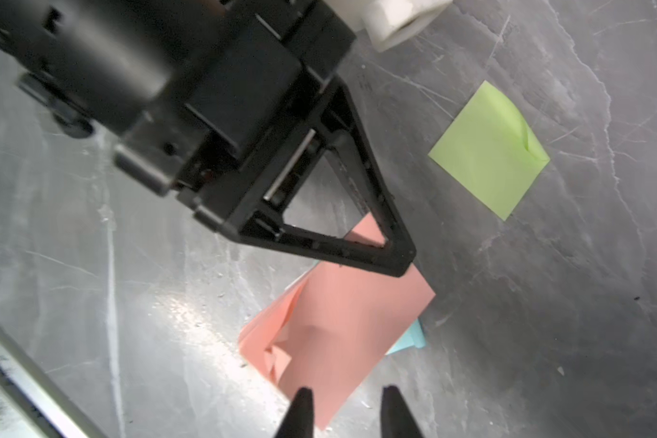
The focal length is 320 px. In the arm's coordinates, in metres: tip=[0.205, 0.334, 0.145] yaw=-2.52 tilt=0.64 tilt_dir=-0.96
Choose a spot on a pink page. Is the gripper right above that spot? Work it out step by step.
Pink page: pixel (319, 339)
Spot straight below the gripper: (339, 368)
Error right in the image ≈ -0.008 m
Error up in the image ≈ 0.012 m
Image right, in the arm's axes = (cos(yaw), sin(yaw)) = (cos(-2.52), sin(-2.52)) = (-0.813, -0.582)
Image up, in the arm's axes = (-sin(yaw), cos(yaw)) = (0.582, -0.813)
Move = error right × image right + error up × image up = -0.008 × (-0.813, -0.582) + 0.012 × (0.582, -0.813) = (0.013, -0.005) m
Goal = tip + move = (0.205, 0.334) + (0.013, -0.005) = (0.218, 0.329) m
Distance to move = √(0.013² + (-0.005)²) = 0.014 m
Lined up (within 0.02 m)? 0.014 < 0.02, so yes
